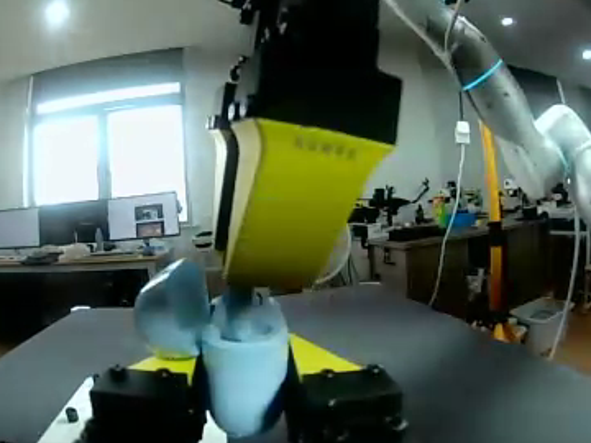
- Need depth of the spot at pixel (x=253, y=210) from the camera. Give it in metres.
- 0.06 m
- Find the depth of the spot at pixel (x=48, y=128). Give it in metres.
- 2.50 m
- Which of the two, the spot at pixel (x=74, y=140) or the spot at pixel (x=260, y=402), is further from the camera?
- the spot at pixel (x=74, y=140)
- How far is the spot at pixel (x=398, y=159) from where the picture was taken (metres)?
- 2.92 m
